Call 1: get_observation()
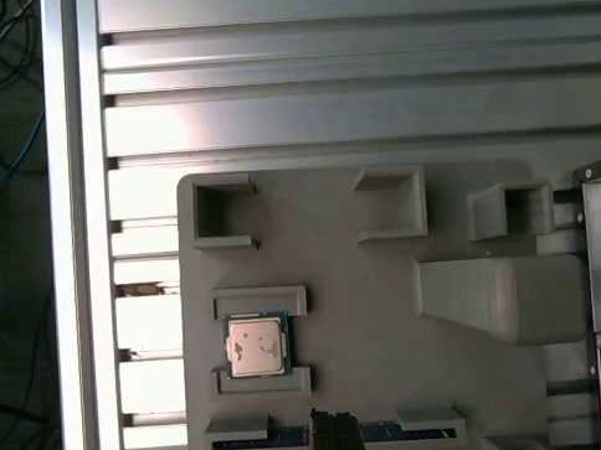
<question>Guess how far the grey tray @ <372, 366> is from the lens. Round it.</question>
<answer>~29 centimeters</answer>
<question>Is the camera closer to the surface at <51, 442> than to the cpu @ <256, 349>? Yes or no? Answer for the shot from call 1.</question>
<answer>no</answer>
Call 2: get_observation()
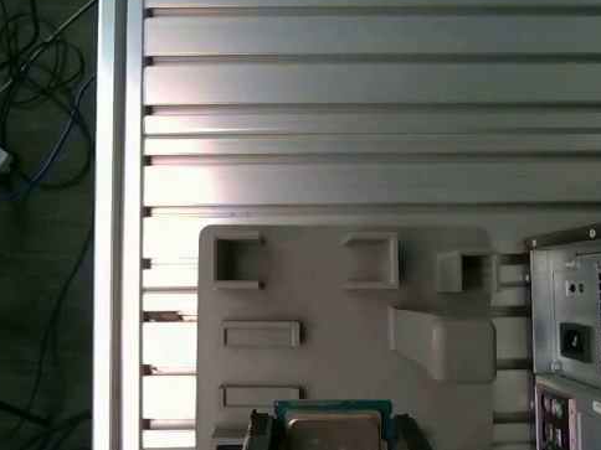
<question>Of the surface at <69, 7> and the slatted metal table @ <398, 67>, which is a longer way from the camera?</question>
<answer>the surface at <69, 7></answer>
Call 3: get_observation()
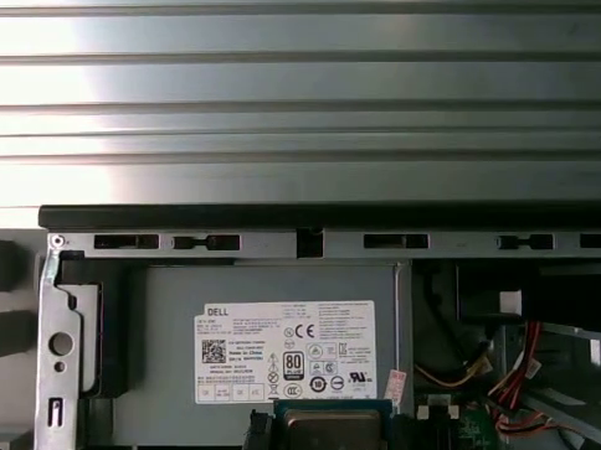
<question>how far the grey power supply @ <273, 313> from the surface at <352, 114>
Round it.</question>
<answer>~22 centimeters</answer>
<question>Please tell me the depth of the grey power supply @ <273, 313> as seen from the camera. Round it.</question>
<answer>~21 centimeters</answer>
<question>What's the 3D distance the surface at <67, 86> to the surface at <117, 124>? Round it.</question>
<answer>~5 centimeters</answer>
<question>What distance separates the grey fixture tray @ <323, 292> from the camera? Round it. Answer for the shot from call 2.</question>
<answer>~36 centimeters</answer>
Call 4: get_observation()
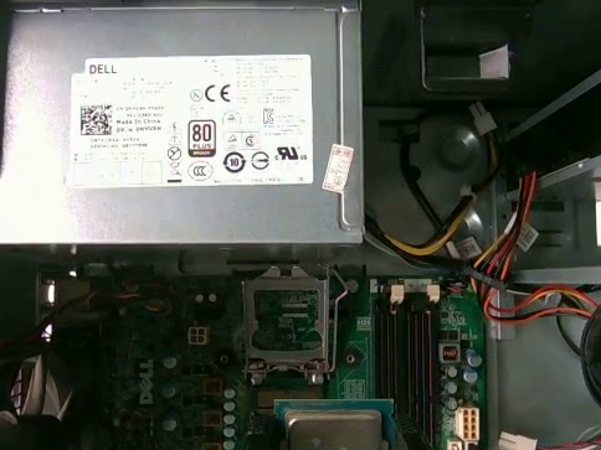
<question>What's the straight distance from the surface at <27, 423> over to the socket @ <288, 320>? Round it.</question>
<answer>~14 centimeters</answer>
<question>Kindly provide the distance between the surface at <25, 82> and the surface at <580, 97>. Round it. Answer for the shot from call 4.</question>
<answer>~23 centimeters</answer>
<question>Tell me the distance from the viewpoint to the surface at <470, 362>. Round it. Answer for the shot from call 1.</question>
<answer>~29 centimeters</answer>
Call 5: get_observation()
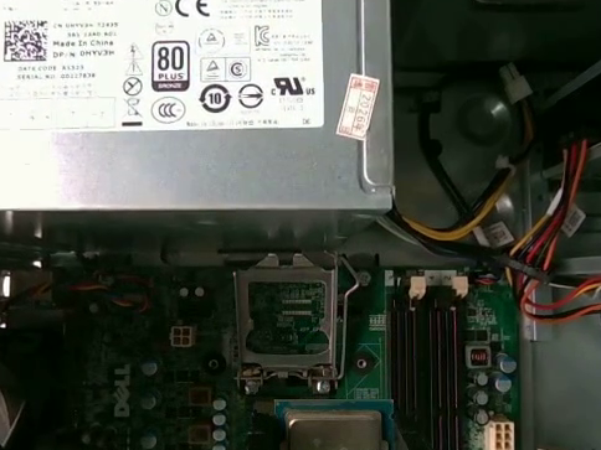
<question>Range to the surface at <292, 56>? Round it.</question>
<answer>~12 centimeters</answer>
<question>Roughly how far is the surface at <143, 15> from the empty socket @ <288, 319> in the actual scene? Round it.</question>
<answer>~16 centimeters</answer>
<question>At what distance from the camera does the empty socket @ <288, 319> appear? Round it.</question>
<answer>~25 centimeters</answer>
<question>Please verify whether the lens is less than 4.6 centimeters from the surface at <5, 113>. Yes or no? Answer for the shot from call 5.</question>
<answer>no</answer>
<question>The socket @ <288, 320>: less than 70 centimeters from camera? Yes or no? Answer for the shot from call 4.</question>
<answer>yes</answer>
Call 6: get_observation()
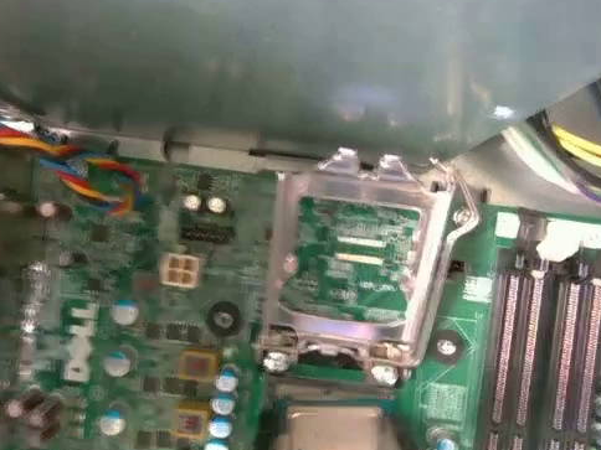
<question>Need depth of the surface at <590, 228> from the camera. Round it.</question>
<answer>~15 centimeters</answer>
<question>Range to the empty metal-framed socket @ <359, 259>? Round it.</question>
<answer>~16 centimeters</answer>
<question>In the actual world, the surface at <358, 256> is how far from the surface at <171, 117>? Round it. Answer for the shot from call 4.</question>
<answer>~17 centimeters</answer>
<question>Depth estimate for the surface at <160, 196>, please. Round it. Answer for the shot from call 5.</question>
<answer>~11 centimeters</answer>
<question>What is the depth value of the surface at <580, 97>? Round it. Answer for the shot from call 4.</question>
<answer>~23 centimeters</answer>
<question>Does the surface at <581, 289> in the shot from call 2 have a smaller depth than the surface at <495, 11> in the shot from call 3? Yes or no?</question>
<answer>yes</answer>
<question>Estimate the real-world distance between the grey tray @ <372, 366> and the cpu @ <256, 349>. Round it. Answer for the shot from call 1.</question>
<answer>~7 centimeters</answer>
